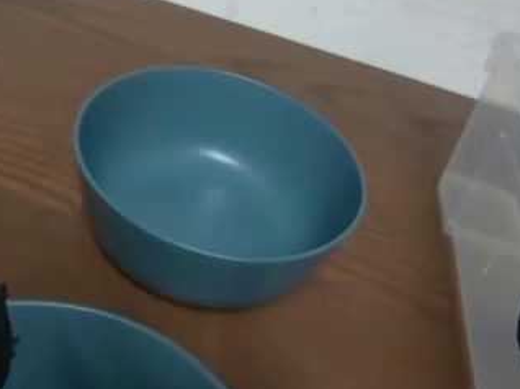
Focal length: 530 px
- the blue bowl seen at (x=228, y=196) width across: 157 mm
